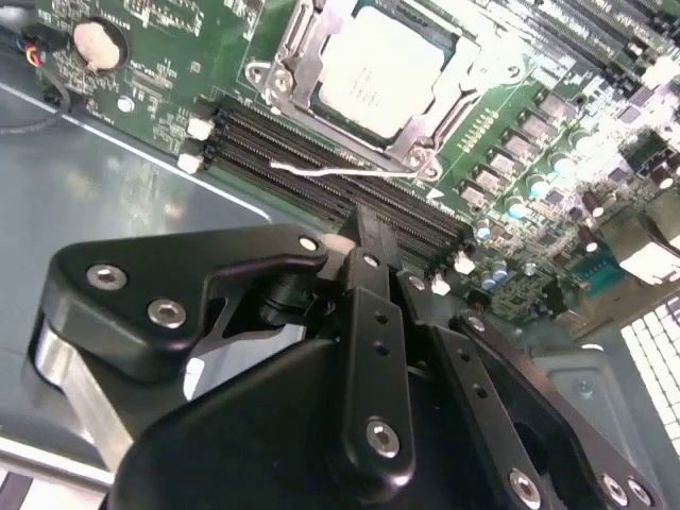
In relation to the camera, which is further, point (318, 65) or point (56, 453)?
point (318, 65)

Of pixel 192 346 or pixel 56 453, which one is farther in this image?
pixel 56 453

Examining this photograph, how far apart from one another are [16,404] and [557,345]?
0.247 meters

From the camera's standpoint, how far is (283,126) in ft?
0.661

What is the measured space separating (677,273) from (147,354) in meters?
0.225

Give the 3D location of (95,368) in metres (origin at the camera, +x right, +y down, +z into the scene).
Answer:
(-0.040, 0.019, 0.069)

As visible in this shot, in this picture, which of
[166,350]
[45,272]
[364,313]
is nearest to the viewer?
[166,350]

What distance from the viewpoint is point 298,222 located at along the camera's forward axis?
0.240 m

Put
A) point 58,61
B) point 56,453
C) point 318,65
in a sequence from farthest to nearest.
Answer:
point 58,61 > point 318,65 > point 56,453

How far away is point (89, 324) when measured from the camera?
0.067 m

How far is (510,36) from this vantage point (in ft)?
0.537

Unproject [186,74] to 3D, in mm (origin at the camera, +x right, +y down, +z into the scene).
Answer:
(-70, -82, 193)

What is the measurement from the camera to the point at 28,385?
0.263ft

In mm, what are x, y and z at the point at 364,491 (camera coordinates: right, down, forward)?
(4, 35, 60)

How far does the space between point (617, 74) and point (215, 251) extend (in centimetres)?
16.6

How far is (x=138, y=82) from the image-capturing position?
7.80 inches

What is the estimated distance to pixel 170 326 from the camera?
0.231ft

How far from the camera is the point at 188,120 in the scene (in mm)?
208

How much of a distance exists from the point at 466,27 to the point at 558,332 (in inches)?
6.89

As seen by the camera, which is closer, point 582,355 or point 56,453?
point 56,453

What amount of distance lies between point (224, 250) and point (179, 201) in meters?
0.127

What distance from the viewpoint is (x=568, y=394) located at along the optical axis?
0.639ft
